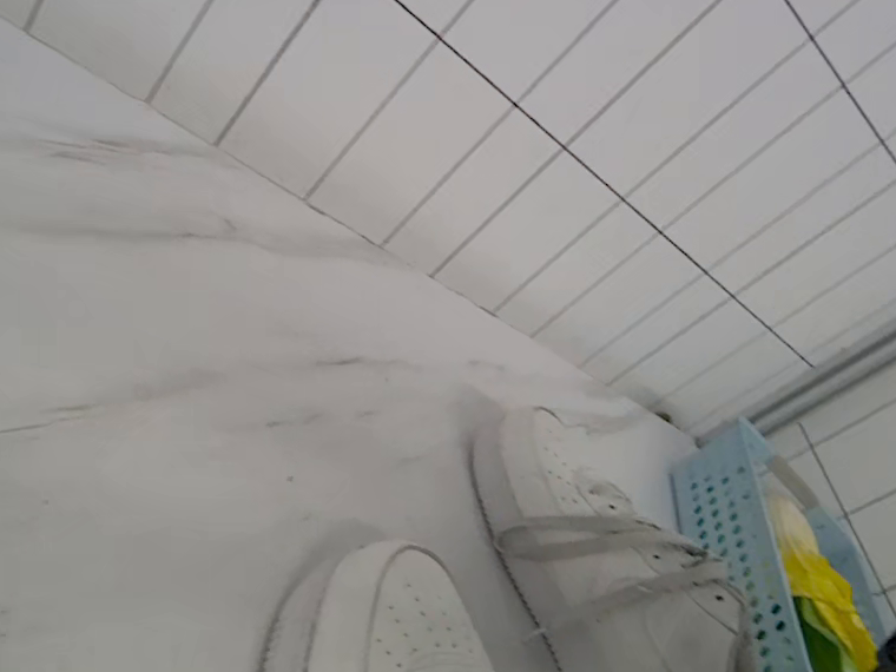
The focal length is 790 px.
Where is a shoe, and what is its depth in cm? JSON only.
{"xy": [632, 600], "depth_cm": 43.8}
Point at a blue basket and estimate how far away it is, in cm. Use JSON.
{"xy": [718, 482], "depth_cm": 69.7}
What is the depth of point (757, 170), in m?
0.610
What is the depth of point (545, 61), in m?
0.514
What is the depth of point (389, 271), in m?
0.593
